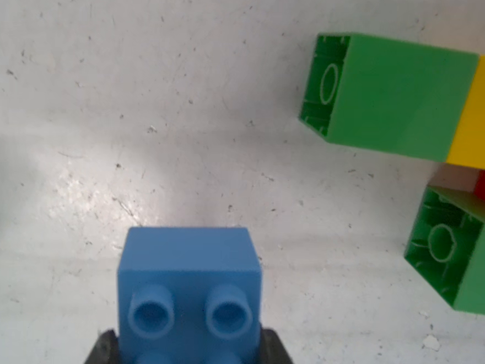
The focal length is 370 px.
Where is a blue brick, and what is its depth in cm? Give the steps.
Location: (189, 272)
Opposite edges: (120, 349), (257, 349)
Apparent size = 257 - 120 = 137 px
True size ~ 3.0 cm
Distance = focal length * true size / apparent size = 370 * 3.0 / 137 = 8.1 cm
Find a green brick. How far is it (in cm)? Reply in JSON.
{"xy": [384, 100], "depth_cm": 11.3}
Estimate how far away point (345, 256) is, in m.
0.160
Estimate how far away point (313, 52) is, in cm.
14.1
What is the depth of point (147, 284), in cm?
8.0
